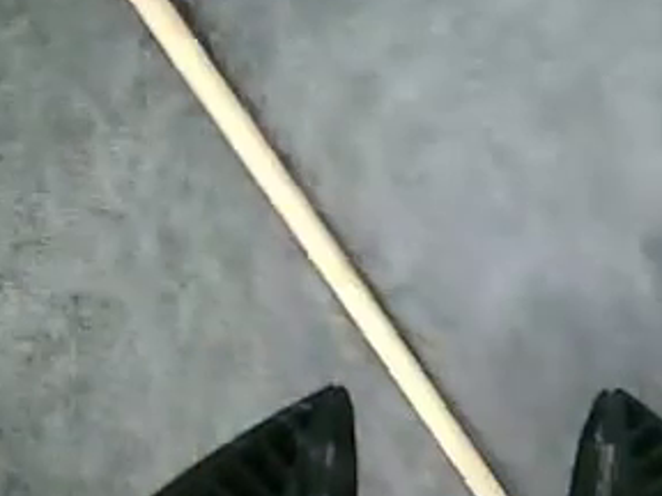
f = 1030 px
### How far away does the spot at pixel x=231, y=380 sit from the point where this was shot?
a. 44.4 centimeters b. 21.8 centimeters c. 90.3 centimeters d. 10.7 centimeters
b. 21.8 centimeters

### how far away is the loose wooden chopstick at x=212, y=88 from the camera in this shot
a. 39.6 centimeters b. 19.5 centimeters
b. 19.5 centimeters

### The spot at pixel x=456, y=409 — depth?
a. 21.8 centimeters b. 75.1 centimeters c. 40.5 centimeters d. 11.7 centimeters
a. 21.8 centimeters

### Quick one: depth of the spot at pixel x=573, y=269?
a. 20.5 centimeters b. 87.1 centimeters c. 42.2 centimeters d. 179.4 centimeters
a. 20.5 centimeters

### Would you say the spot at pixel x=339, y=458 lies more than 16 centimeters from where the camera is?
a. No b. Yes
a. No

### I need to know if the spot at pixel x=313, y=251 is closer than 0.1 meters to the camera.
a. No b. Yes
a. No

